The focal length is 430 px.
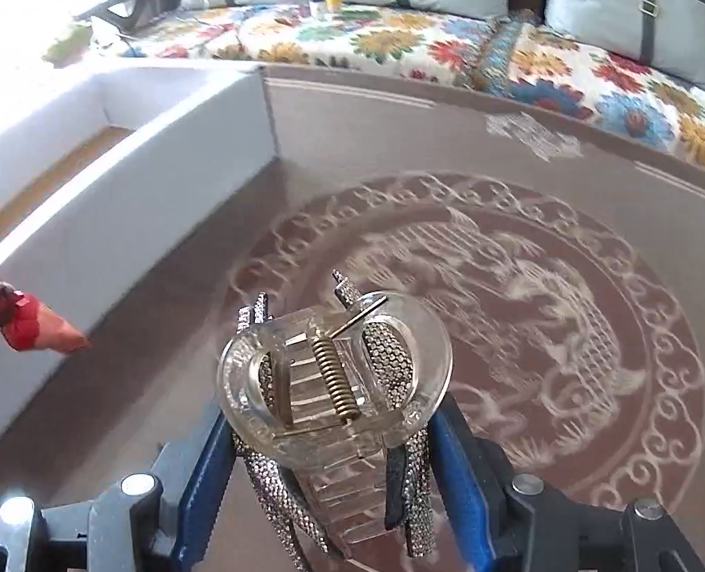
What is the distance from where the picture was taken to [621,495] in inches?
7.55

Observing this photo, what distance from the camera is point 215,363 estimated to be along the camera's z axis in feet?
0.872

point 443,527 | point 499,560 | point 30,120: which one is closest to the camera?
point 499,560

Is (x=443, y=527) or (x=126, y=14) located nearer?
(x=443, y=527)

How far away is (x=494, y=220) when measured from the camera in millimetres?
341

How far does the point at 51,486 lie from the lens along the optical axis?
0.675 feet

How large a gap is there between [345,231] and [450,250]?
8.4 centimetres

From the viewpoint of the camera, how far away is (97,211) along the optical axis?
0.255 meters

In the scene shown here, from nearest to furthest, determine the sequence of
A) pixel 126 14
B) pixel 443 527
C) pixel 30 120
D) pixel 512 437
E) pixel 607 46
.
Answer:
pixel 443 527
pixel 512 437
pixel 30 120
pixel 607 46
pixel 126 14

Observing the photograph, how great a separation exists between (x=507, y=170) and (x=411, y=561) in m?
0.344

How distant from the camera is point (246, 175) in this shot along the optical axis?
0.384 metres

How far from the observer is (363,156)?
1.337 ft

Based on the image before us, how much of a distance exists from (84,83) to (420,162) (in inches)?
17.58

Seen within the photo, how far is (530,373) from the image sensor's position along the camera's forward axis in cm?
25.0

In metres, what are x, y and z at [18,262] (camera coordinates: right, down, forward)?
(-0.208, -0.015, 0.209)

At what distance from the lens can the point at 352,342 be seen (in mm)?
109

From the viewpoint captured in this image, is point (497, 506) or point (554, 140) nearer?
point (497, 506)

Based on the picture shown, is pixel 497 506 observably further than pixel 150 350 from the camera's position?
No

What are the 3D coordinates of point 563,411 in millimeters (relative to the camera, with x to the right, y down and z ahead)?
(129, 75, 231)

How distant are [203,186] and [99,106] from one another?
31.0 centimetres

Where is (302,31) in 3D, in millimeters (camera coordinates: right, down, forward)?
(-115, -627, 920)

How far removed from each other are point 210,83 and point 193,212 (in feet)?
0.428

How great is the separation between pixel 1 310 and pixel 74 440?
11.3cm
